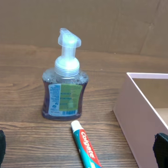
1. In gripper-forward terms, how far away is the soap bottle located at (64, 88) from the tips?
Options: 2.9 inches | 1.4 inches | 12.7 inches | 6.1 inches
6.1 inches
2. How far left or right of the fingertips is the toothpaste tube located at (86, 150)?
0.3 inches right
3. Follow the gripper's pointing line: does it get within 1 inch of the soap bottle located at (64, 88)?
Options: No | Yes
No
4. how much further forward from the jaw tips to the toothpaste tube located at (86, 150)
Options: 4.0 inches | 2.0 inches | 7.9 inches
4.0 inches
